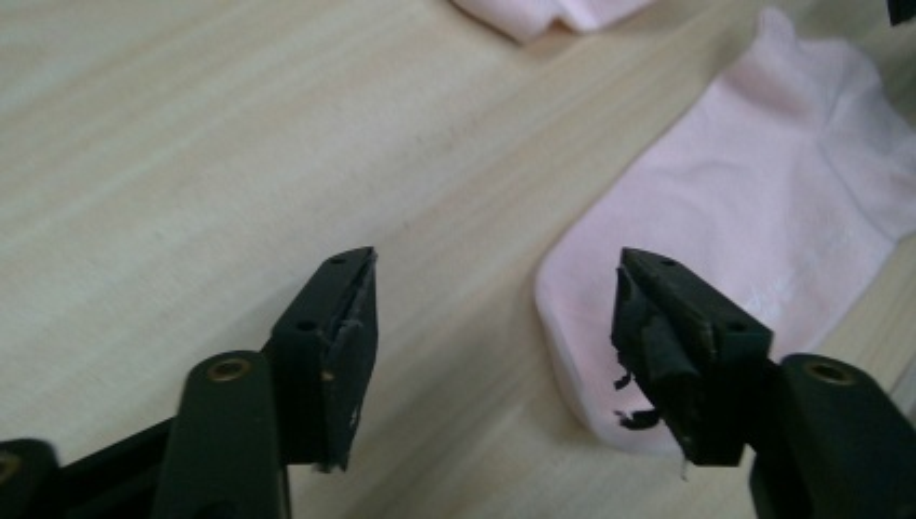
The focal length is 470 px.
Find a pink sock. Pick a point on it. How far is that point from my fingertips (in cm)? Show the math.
Where the fingertips would meet: pixel (498, 290), depth ≈ 11.4 cm
Pink sock: pixel (768, 195), depth ≈ 15.8 cm
Forward = object depth − fingertip depth = 15.8 − 11.4 = 4.4 cm
Right of the fingertips ≈ 9.5 cm
Down from the fingertips ≈ -2.9 cm
Distance = √(forward² + right² + down²) = √(4.4² + 9.5² + (-2.9)²) = 10.9 cm
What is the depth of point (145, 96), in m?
0.135
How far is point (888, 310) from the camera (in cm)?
15.6
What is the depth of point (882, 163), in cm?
17.7
